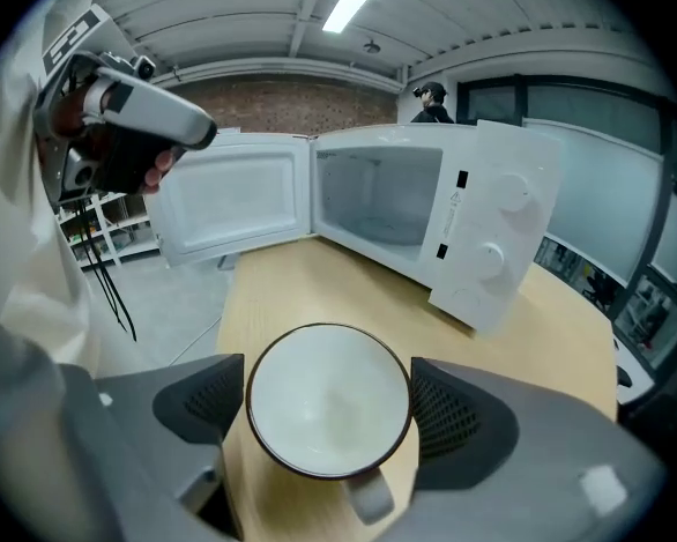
1. Pixel (248, 203) and pixel (465, 224): which of them is farther from the lens? Answer in a sentence.
Of pixel (248, 203) and pixel (465, 224), the one sitting further away is pixel (248, 203).
2. what is distance of pixel (276, 145) to the camera
Give it in centimetres. Answer in a sentence.
From the lens, pixel (276, 145) is about 30.7 cm away.
3. Give me the range from the camera to pixel (443, 183). Give it in centimetres. Answer in a sentence.
The estimated depth of pixel (443, 183) from the camera is 21.1 cm.
4. From the camera, how far is pixel (335, 283)? Give it in centimetres. Answer in a sentence.
The distance between the camera and pixel (335, 283) comes out to 30.2 cm.
5. Would you say pixel (342, 120) lies more than 400 cm from where the camera is? Answer yes or no.
No.
6. I want to know how far pixel (171, 237) is from the camera. Give it in centimetres. Answer in a sentence.
Seen from the camera, pixel (171, 237) lies at a depth of 26.0 cm.
